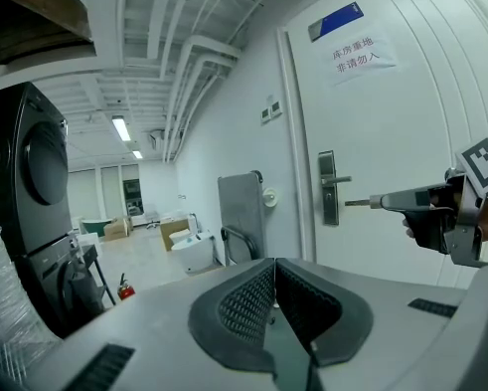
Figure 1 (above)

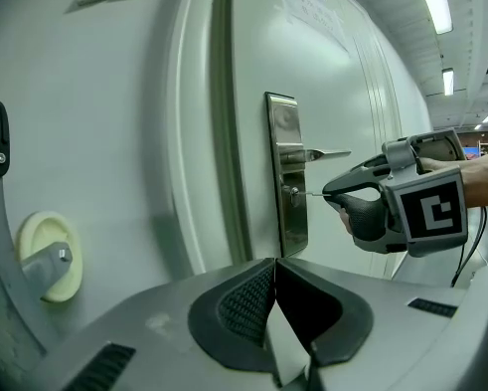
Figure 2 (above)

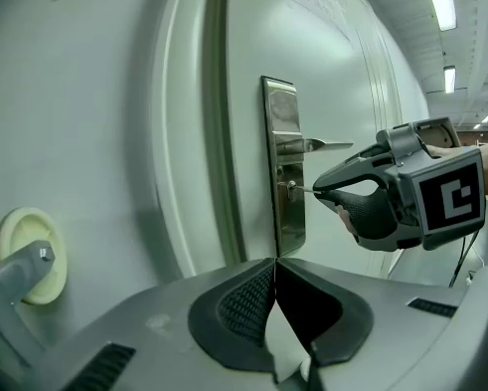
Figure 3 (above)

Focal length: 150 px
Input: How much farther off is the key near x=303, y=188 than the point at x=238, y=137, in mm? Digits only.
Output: 47
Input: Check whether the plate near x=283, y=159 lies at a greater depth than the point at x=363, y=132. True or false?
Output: False.
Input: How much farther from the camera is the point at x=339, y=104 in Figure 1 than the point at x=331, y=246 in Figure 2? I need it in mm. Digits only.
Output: 120
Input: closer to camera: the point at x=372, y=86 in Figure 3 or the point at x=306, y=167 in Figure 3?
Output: point at x=306, y=167 in Figure 3
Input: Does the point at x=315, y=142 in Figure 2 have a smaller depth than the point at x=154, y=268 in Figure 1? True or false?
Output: True.
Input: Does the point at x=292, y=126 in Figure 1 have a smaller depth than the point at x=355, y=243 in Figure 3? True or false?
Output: False.
